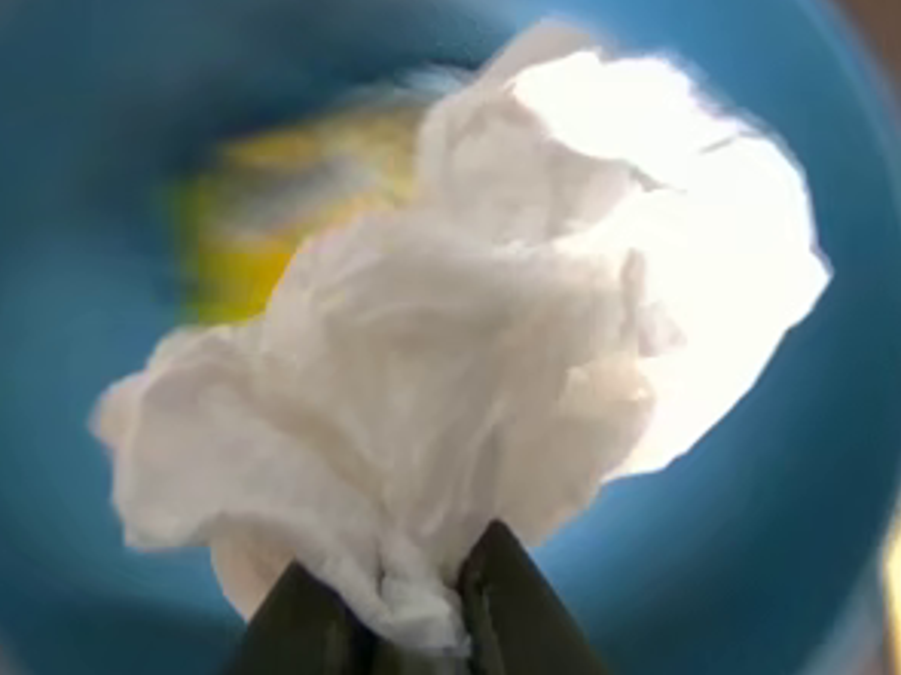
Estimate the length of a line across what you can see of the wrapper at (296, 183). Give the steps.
Real size ≈ 7.6 cm
Opposite edges: (184, 273), (435, 74)
Size in the image = √((435 − 184)² + (273 − 74)²) = 320 px
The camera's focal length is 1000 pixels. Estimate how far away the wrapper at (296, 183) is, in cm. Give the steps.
Depth = focal length × real size / size in the image = 1000 × 7.6 / 320 = 23.8 cm
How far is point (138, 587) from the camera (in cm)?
19.7
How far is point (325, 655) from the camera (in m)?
0.07
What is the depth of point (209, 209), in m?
0.22
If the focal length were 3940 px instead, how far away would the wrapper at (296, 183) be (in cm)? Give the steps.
Depth = focal length × real size / size in the image = 3940 × 7.6 / 320 = 93.6 cm
